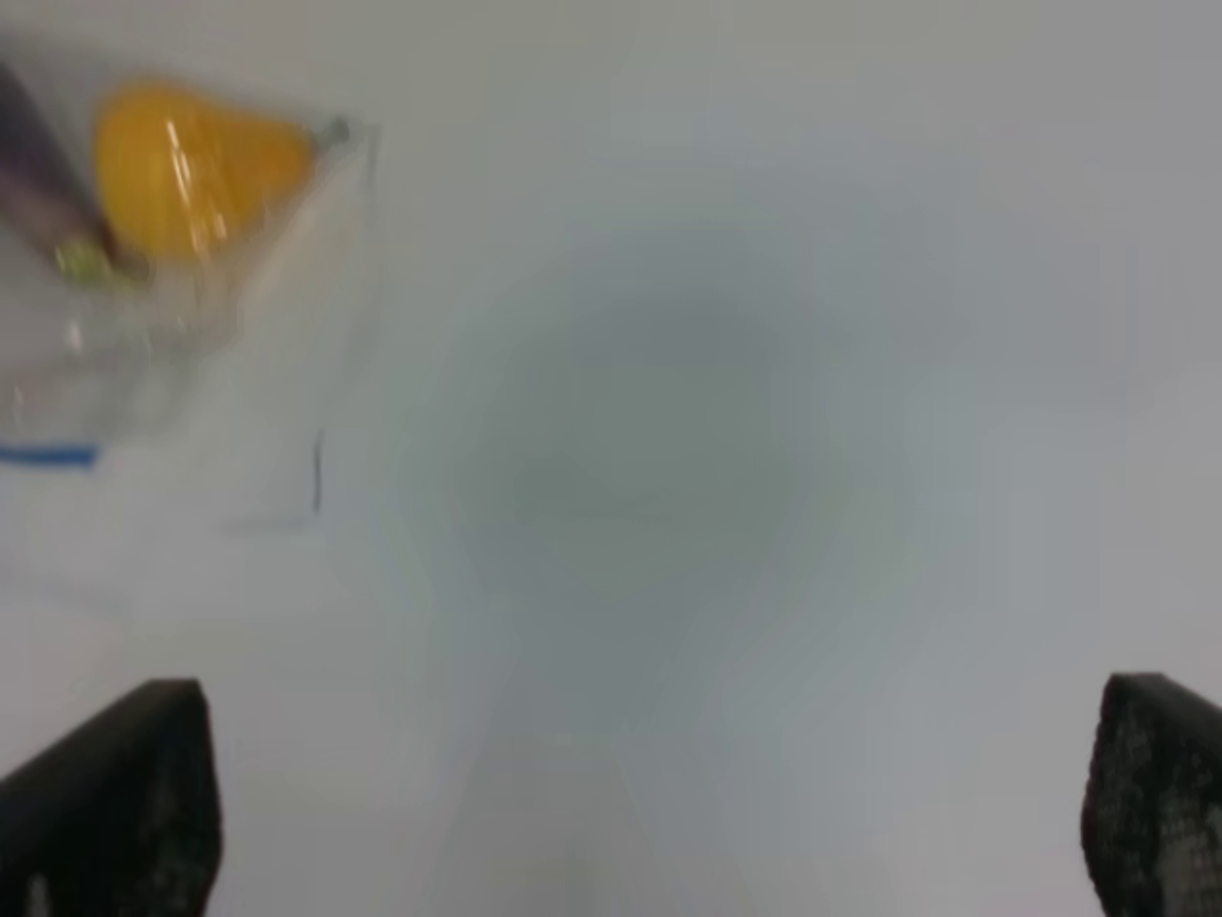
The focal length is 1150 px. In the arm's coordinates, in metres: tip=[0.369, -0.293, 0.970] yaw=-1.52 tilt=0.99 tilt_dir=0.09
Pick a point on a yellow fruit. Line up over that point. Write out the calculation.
Yellow fruit: pixel (159, 163)
Where the gripper would land: below the picture
Offset right in the picture ≈ -0.188 m
Offset up in the picture ≈ 0.314 m
Picture right, in the arm's axes = (cos(yaw), sin(yaw)) = (cos(-1.52), sin(-1.52)) = (0.051, -0.999)
Picture up, in the arm's axes = (-sin(yaw), cos(yaw)) = (0.999, 0.051)
Move = offset right · picture right + offset up · picture up = -0.188 · (0.051, -0.999) + 0.314 · (0.999, 0.051) = (0.304, 0.204) m
Target = tip + move = (0.369, -0.293) + (0.304, 0.204) = (0.673, -0.089) m
Distance to move = √(0.304² + 0.204²) = 0.366 m
Lined up to begin with (within 0.02 m)? 0.366 ≥ 0.02, so no
